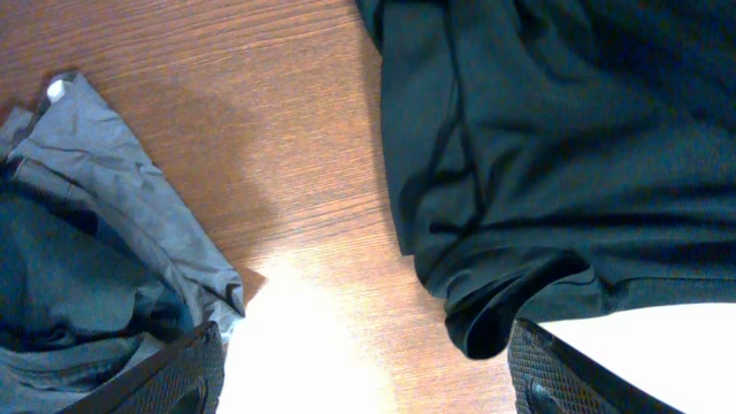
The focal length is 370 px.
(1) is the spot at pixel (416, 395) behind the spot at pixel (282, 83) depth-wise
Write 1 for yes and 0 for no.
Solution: 1
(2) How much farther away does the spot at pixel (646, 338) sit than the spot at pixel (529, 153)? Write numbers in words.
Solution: Five centimetres
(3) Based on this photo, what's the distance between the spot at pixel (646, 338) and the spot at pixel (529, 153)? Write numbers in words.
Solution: Twenty-two centimetres
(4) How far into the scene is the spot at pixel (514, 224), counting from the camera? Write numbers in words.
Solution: Thirty-one centimetres
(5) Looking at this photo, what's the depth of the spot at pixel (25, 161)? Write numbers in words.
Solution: Thirty centimetres
